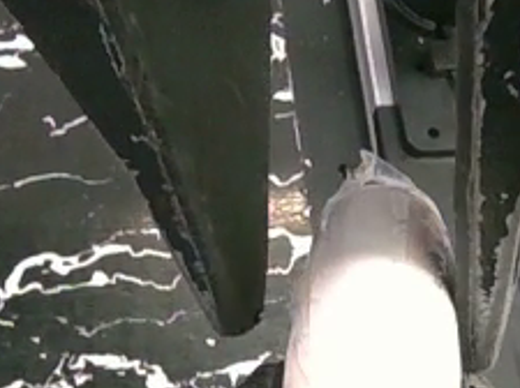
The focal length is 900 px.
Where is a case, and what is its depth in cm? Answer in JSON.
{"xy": [370, 368], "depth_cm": 11.5}
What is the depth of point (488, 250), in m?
0.120
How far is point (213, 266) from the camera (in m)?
0.135
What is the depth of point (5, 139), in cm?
43.5
